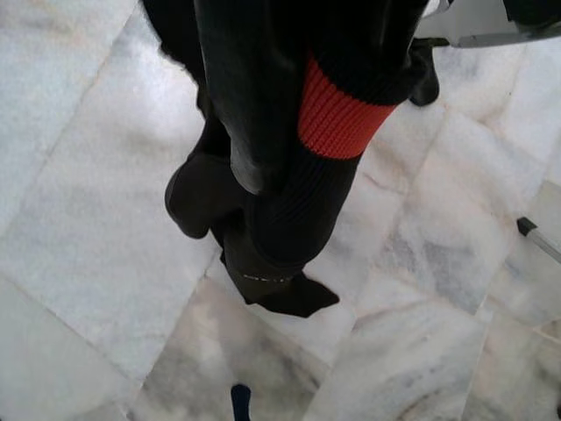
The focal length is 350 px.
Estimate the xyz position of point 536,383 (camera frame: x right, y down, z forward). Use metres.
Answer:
(0.581, 0.390, 0.799)

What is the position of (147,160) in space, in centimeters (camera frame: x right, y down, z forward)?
(-24.0, -9.6, 61.4)

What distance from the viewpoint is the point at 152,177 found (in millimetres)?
617

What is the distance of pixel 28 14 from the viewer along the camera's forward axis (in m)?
0.565

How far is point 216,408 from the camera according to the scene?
26.09 inches

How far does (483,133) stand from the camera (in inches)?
28.65

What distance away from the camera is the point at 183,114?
2.031ft

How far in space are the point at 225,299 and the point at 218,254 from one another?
0.086 m

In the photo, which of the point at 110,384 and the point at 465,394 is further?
the point at 465,394

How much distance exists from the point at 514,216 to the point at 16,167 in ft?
3.190

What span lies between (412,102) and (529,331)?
22.79 inches

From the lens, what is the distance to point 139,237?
0.619 meters

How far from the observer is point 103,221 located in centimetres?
60.8

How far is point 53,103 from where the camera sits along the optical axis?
0.581 m

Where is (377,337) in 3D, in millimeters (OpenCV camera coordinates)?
(192, 252, 715)

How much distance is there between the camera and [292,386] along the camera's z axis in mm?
688

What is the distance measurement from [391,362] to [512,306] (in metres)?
0.306

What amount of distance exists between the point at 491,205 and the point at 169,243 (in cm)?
66.3

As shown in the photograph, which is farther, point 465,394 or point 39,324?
point 465,394

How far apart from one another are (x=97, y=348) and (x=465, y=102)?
33.61 inches
